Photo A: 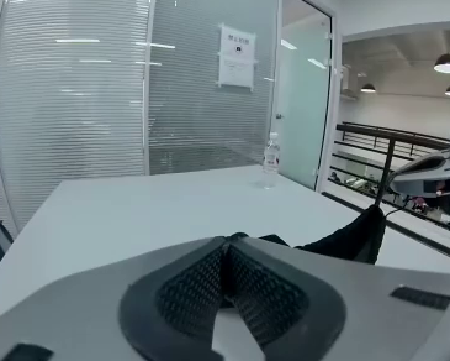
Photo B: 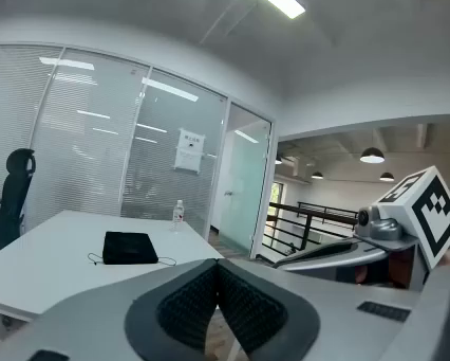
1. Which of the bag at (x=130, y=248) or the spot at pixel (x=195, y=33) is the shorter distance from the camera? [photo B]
bag at (x=130, y=248)
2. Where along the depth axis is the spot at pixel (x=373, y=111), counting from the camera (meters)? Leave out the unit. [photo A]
3.36
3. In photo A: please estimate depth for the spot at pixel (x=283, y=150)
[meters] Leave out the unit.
2.18
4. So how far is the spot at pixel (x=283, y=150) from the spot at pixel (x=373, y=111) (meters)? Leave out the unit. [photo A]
3.13
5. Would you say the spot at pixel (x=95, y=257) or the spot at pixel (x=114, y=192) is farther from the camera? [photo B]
spot at pixel (x=114, y=192)
